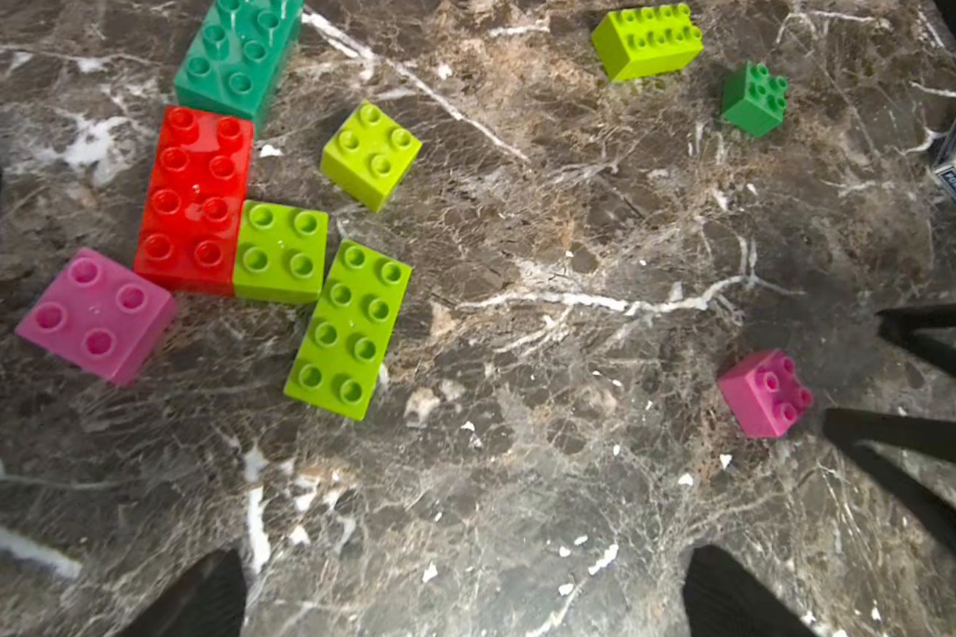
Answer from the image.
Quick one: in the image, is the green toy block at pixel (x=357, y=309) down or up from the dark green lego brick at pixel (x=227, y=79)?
down
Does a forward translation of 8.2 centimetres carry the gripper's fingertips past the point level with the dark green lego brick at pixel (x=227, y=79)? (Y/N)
N
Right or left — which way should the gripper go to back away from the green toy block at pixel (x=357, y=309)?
right
